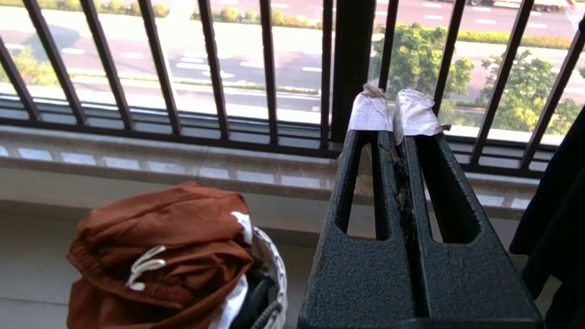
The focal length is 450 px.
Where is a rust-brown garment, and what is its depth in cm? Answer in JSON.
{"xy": [147, 323], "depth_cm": 70.2}
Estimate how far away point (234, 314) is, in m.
0.72
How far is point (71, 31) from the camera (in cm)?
100.1
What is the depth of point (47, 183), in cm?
125.5
